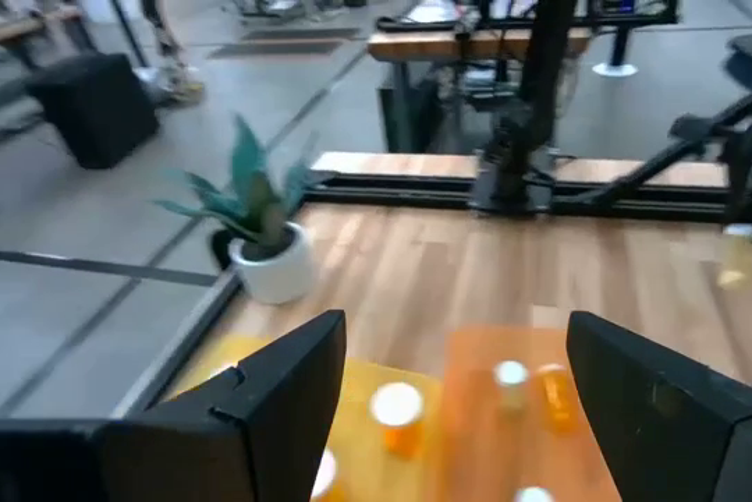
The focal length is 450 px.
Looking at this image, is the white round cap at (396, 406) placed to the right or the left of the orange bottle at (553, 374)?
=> left
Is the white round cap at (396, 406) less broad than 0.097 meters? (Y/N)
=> Y
